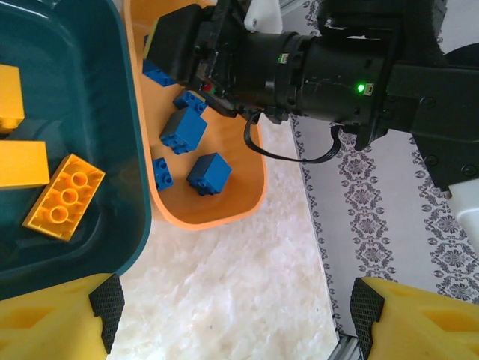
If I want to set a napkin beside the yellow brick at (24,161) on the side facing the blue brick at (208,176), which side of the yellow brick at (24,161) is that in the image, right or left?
Right.
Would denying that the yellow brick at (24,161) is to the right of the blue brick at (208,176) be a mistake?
No.
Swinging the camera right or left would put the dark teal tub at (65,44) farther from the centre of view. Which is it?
Right.
